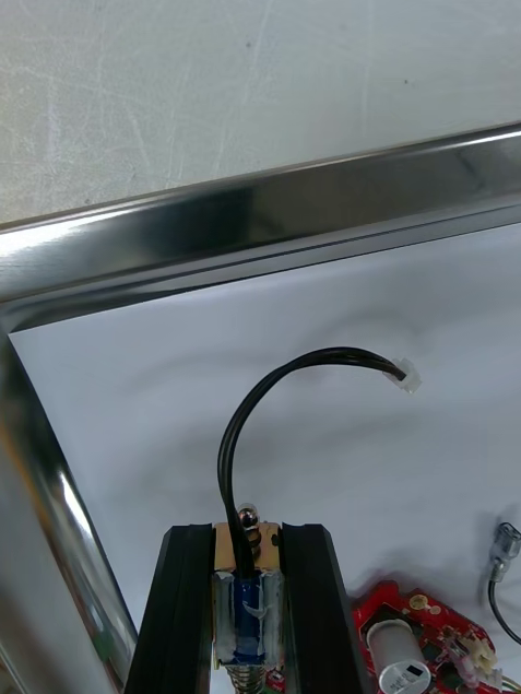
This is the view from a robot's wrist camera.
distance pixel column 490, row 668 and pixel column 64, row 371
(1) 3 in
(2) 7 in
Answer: 2
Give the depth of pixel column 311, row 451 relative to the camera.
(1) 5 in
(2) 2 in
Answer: 1
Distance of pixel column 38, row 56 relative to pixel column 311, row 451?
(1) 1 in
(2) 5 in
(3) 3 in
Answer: 2
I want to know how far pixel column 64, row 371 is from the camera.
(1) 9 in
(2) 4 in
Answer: 2
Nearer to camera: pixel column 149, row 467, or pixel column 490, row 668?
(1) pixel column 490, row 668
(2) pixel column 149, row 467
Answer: 2
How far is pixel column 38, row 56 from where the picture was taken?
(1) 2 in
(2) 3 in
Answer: 2
